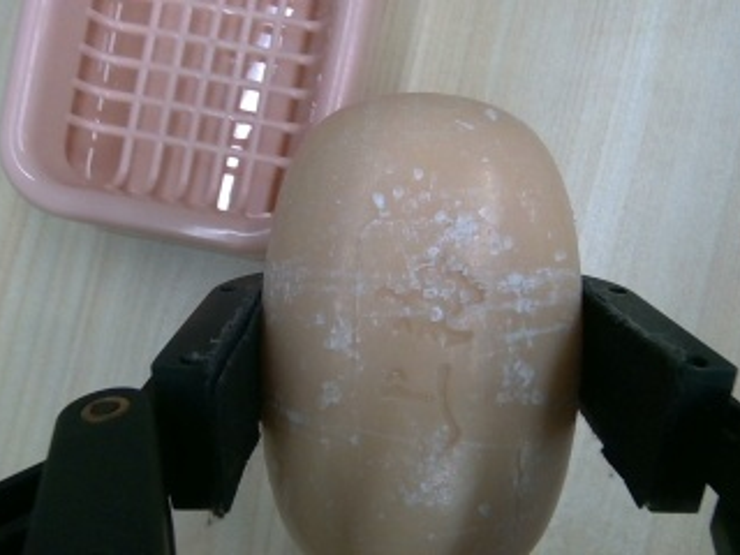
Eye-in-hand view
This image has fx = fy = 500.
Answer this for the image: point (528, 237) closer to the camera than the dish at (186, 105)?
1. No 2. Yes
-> 2. Yes
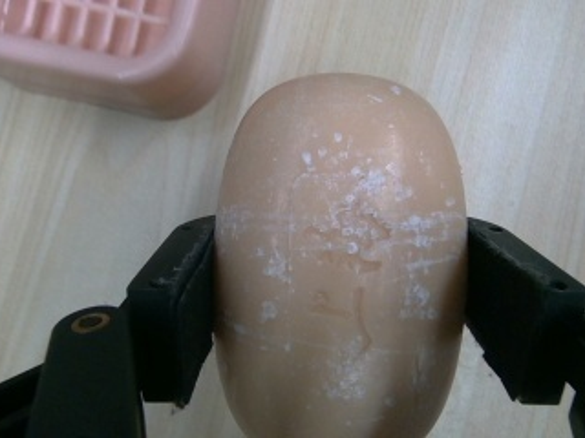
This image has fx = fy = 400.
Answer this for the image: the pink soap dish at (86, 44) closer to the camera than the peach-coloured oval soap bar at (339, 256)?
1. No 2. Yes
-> 1. No
